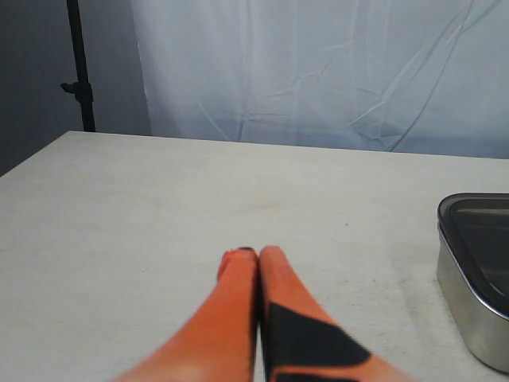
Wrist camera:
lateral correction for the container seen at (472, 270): right
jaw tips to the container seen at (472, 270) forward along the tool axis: 0.17 m
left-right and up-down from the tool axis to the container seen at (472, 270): right by 0.18 m, down by 0.11 m
